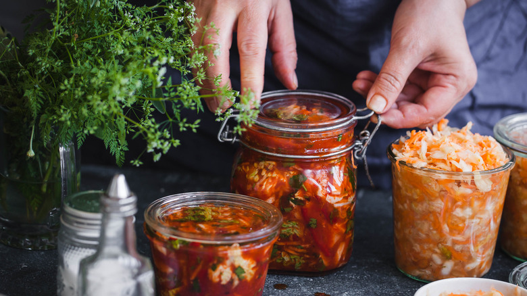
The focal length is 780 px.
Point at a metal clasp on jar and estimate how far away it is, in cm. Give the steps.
Position in the image: (355, 146)
Edge pixels: (219, 132), (374, 134)
Size in pixels = sqrt((374 - 219)^2 + (134 - 132)^2) = 155 px
Real size ≈ 13.4 cm
Depth = focal length * real size / size in pixels = 780 * 13.4 / 155 = 67.4 cm
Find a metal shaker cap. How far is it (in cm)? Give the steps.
Position in the image: (119, 197)
Edge pixels: (113, 176), (124, 215)
Size in pixels = sqrt((124 - 113)^2 + (215 - 176)^2) = 41 px
Real size ≈ 2.6 cm
Depth = focal length * real size / size in pixels = 780 * 2.6 / 41 = 49.5 cm
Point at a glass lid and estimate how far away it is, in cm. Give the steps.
Position in the image: (305, 111)
Edge pixels: (260, 110), (355, 111)
Size in pixels = sqrt((355 - 260)^2 + (111 - 110)^2) = 95 px
Real size ≈ 7.9 cm
Depth = focal length * real size / size in pixels = 780 * 7.9 / 95 = 64.9 cm
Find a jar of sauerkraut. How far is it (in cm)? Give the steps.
Position in the image: (305, 174)
Edge pixels: (295, 90), (314, 272)
Size in pixels = sqrt((314 - 295)^2 + (272 - 90)^2) = 183 px
Real size ≈ 14.5 cm
Depth = focal length * real size / size in pixels = 780 * 14.5 / 183 = 61.8 cm
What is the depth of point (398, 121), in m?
0.72
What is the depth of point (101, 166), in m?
0.87
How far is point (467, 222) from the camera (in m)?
0.62
